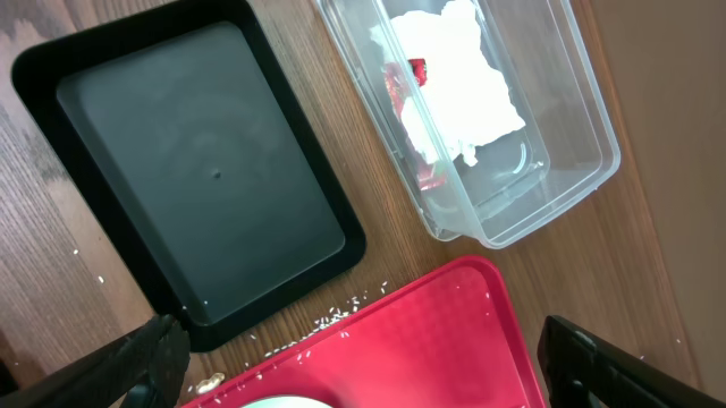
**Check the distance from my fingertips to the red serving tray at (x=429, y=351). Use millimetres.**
approx. 356 millimetres

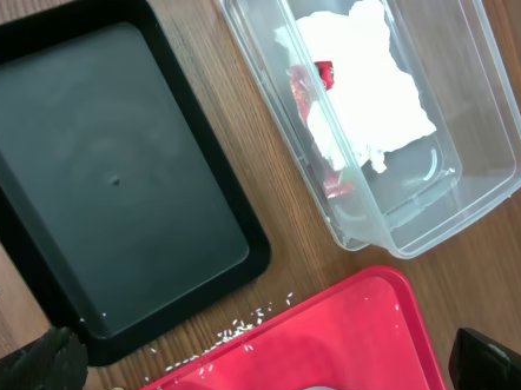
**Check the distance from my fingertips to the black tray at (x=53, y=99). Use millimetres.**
approx. 325 millimetres

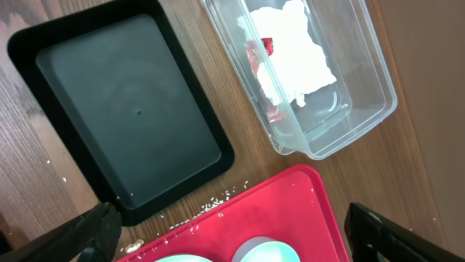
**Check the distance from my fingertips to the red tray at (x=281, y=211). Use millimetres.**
approx. 354 millimetres

